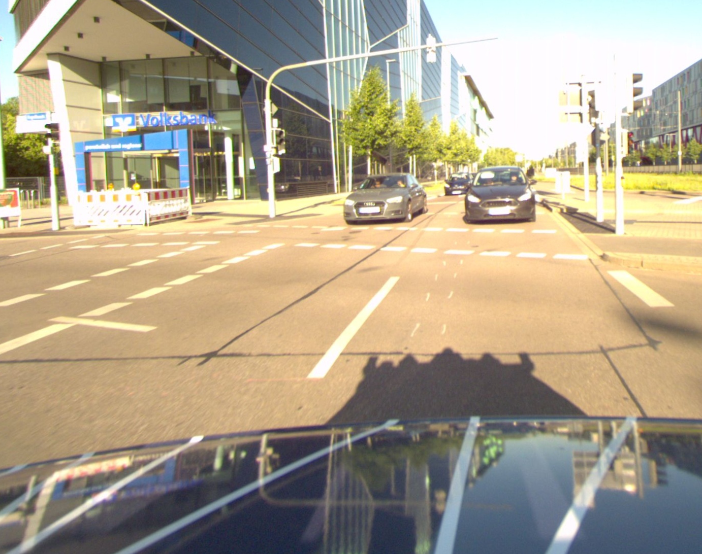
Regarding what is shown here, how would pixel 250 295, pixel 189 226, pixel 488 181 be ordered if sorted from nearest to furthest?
pixel 250 295, pixel 488 181, pixel 189 226

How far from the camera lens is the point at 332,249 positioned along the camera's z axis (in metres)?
9.92

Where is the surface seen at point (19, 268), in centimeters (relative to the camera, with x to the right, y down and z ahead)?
(-584, -33, 1065)

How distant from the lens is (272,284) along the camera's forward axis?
7.40 m

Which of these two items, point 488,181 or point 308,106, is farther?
point 308,106

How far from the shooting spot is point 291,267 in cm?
850

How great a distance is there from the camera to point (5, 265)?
11.1 metres

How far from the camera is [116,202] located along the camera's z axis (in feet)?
51.6

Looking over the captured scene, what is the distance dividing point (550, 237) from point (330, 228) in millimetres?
7449

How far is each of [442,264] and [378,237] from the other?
142 inches

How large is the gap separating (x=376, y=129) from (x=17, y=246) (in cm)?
1466

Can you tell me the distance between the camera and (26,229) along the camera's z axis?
1749 centimetres

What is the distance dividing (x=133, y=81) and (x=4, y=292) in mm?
24933

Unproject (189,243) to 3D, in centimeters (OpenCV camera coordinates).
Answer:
(-356, -89, 1229)

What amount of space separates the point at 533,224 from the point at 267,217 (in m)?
11.3

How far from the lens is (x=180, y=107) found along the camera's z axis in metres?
28.4

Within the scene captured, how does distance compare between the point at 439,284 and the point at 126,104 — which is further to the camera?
the point at 126,104

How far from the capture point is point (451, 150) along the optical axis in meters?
50.7

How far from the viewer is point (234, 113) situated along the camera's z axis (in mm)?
27576

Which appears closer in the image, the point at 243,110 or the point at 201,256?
the point at 201,256

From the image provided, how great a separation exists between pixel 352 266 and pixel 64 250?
756 cm

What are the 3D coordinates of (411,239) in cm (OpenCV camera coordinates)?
(138, -81, 1038)

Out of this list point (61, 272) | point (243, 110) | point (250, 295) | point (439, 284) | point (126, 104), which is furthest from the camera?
point (126, 104)
